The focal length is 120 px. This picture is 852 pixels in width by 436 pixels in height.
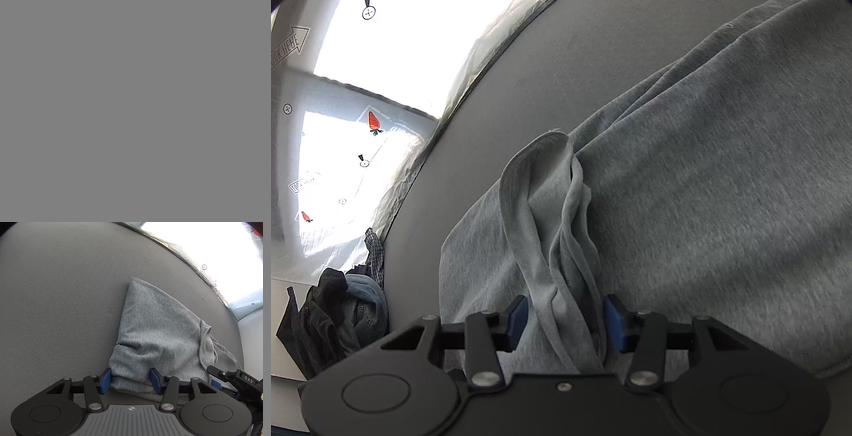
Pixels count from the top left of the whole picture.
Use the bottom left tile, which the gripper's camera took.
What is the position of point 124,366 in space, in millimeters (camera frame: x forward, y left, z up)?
(142, 8, -30)

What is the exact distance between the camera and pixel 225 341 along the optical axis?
1.427 feet

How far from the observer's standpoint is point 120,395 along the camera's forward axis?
0.156 meters

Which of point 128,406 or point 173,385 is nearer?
point 128,406

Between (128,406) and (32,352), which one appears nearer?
(128,406)

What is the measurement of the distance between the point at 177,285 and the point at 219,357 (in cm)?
28.8

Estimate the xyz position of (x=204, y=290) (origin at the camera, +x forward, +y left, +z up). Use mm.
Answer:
(463, -350, 239)

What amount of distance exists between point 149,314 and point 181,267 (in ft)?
1.288

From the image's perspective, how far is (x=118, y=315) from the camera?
0.640 feet

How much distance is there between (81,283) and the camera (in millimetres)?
179

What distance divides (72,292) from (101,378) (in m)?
0.143

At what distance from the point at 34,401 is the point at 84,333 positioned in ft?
0.398

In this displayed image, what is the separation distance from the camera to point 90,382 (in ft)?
0.295

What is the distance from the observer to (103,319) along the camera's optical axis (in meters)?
0.181

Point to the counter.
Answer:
(57, 304)

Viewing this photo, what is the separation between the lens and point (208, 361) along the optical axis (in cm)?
24.1

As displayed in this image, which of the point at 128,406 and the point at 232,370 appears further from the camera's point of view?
the point at 232,370

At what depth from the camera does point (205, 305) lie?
411 mm
